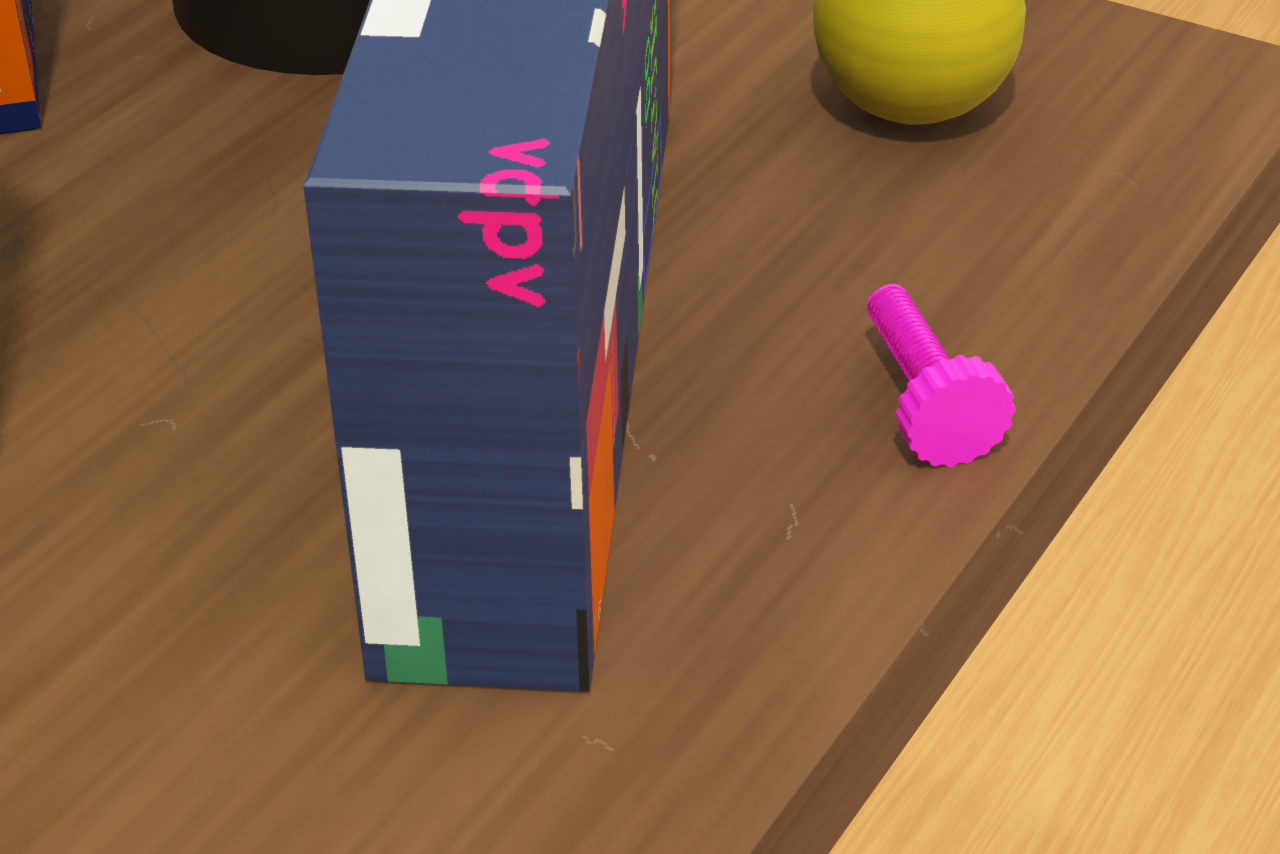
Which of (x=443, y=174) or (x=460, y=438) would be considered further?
(x=460, y=438)

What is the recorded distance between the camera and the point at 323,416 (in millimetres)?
399

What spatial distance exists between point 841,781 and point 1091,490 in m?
1.123

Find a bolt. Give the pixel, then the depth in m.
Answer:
(940, 387), 0.374 m

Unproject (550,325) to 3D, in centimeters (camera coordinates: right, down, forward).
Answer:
(-1.2, -1.3, 30.2)

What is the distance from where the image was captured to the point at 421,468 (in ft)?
1.049

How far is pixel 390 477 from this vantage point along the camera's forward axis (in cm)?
32.1

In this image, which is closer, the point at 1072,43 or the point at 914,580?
the point at 914,580

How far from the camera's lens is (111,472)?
388 millimetres

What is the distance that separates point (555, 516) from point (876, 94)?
0.163 meters

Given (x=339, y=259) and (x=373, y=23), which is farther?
(x=373, y=23)

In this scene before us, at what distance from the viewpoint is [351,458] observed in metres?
0.320

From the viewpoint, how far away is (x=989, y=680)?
131.5cm

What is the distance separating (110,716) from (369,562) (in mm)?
48

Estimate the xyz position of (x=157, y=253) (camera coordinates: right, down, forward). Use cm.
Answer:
(-9.3, -3.3, 43.9)

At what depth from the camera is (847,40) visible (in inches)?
17.70

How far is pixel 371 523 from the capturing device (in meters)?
0.327
